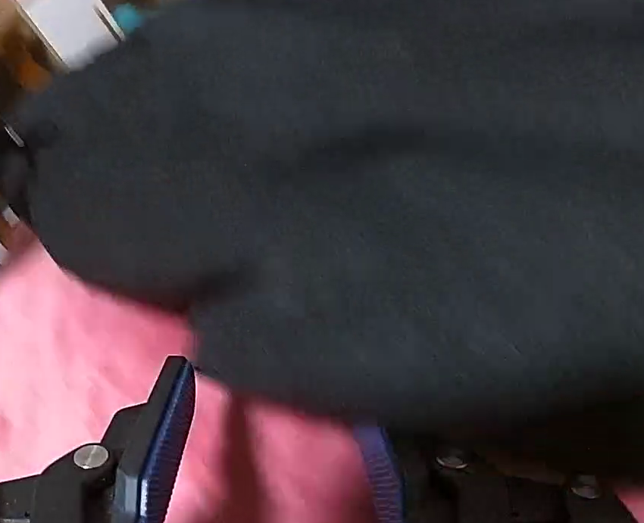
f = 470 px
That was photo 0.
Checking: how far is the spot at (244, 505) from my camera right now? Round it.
approx. 11 cm

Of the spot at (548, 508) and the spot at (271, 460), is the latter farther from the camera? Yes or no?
yes

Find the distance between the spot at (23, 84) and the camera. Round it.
approx. 106 cm

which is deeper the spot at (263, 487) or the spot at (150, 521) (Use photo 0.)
the spot at (263, 487)

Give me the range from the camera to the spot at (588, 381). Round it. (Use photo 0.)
approx. 9 cm

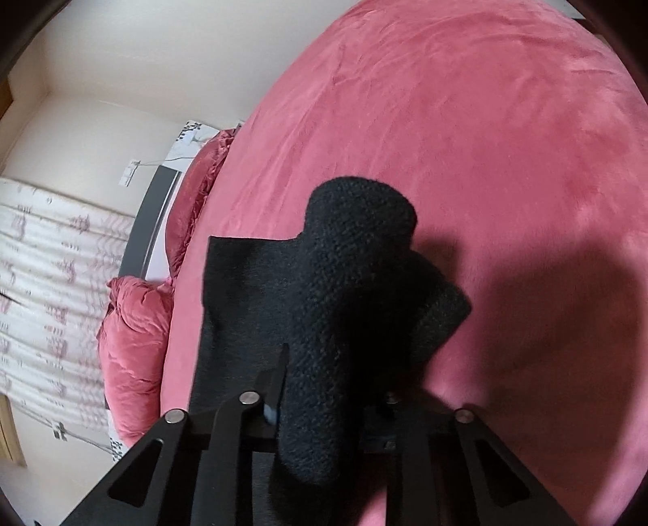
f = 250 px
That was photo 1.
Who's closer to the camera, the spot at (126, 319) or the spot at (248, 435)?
the spot at (248, 435)

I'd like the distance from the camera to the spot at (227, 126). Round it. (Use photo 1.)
approx. 187 cm

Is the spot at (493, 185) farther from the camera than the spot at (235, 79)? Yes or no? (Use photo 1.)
no

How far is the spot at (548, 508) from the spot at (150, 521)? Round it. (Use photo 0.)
approx. 7 cm

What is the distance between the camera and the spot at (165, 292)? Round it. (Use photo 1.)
approx. 99 cm

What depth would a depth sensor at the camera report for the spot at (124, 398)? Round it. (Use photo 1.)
approx. 75 cm

